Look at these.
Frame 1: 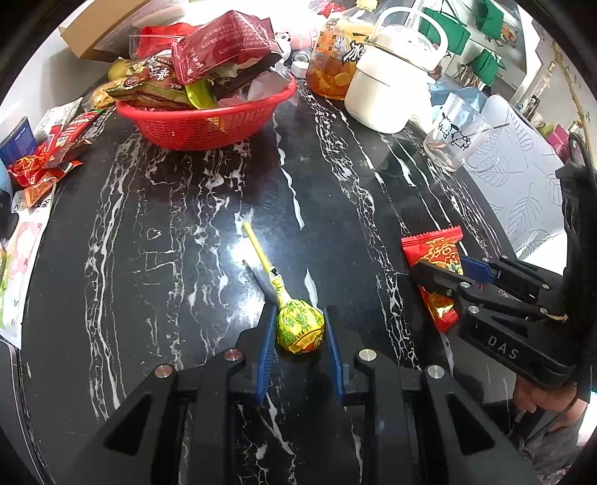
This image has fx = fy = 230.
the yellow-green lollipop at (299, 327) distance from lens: 106 mm
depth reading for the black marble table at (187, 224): 146 mm
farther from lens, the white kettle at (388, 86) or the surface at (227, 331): The white kettle at (388, 86)
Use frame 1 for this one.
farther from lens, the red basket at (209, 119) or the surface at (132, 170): The surface at (132, 170)
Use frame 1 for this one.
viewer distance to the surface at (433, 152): 279 mm
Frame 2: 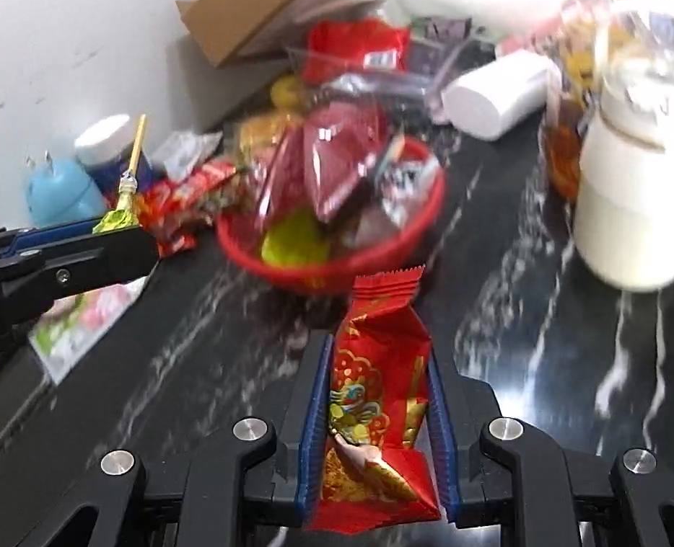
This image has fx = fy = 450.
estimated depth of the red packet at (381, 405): 105 mm
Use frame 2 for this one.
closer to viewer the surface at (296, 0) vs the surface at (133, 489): The surface at (133, 489)
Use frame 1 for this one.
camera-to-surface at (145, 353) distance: 100 mm
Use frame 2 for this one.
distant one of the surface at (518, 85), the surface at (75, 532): The surface at (518, 85)
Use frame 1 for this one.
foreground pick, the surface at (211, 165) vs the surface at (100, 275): The surface at (100, 275)
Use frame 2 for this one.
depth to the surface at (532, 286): 300 mm
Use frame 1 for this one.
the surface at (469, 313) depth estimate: 92 mm
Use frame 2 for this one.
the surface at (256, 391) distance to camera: 292 mm
